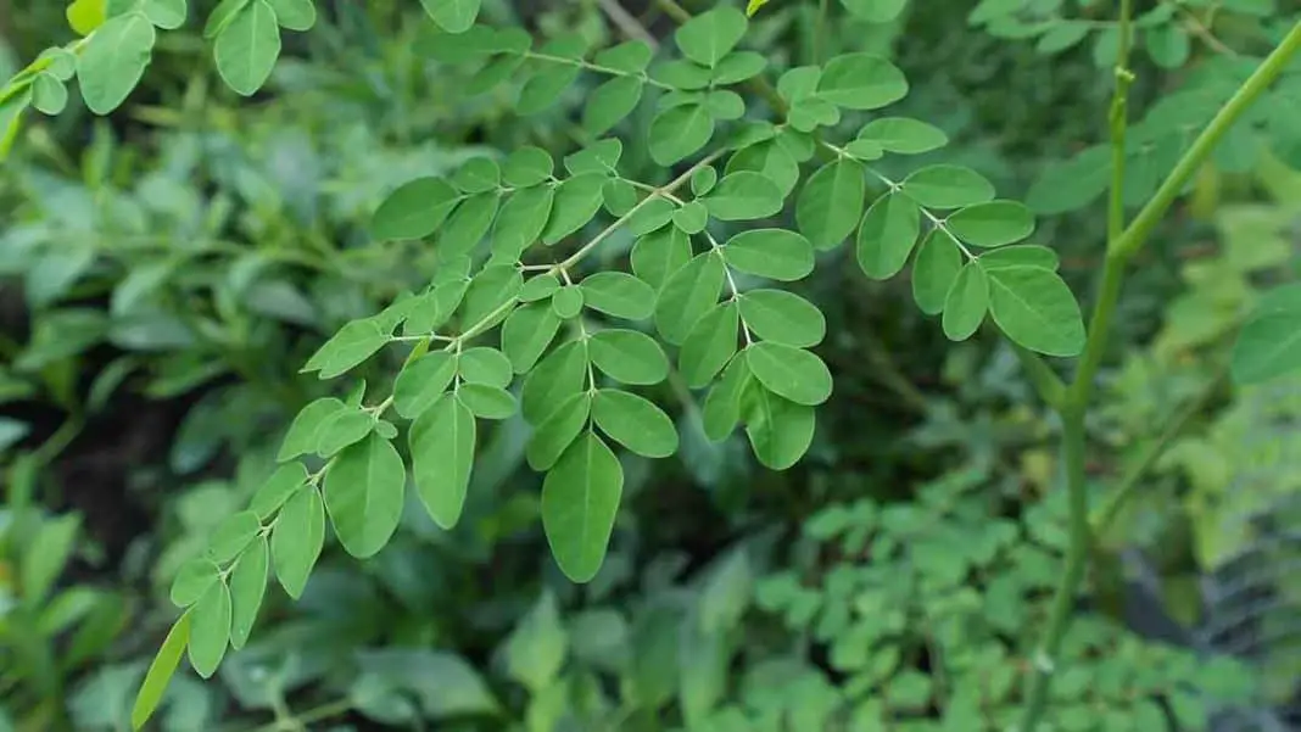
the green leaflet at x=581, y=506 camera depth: 29 cm
